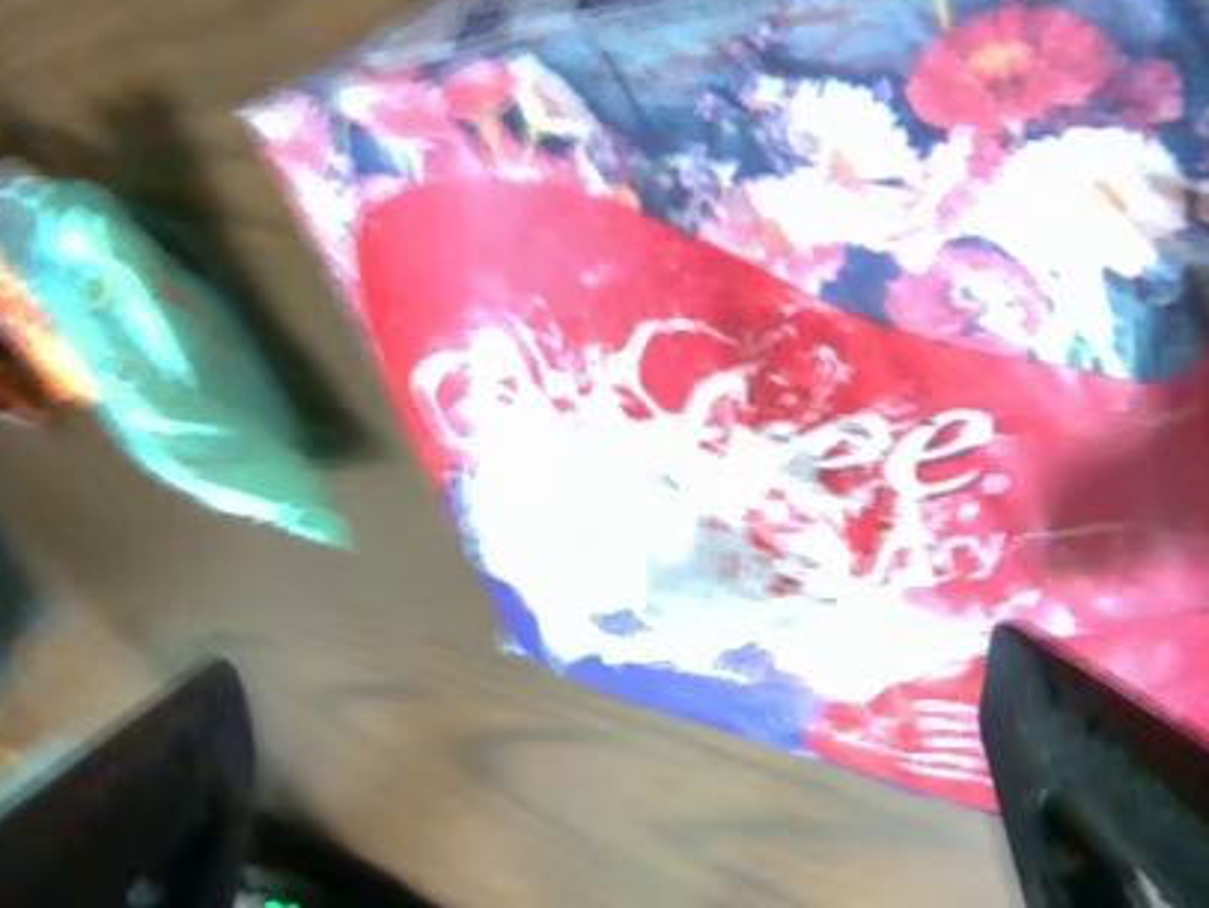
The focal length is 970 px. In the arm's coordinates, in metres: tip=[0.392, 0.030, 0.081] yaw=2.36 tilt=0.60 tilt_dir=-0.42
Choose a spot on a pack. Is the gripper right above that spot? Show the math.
Pack: at (897, 403)
Spot straight below the gripper: (738, 519)
Error right in the image ≈ 0.015 m
Error up in the image ≈ 0.023 m
Image right, in the arm's axes = (cos(yaw), sin(yaw)) = (cos(2.36), sin(2.36)) = (-0.710, 0.704)
Image up, in the arm's axes = (-sin(yaw), cos(yaw)) = (-0.704, -0.710)
Move = error right * image right + error up * image up = 0.015 * (-0.710, 0.704) + 0.023 * (-0.704, -0.710) = (-0.027, -0.006) m
Goal = tip + move = (0.392, 0.030) + (-0.027, -0.006) = (0.365, 0.024) m
Distance to move = sqrt((-0.027)^2 + (-0.006)^2) = 0.028 m
Lined up (within 0.02 m)? 0.028 >= 0.02, so no
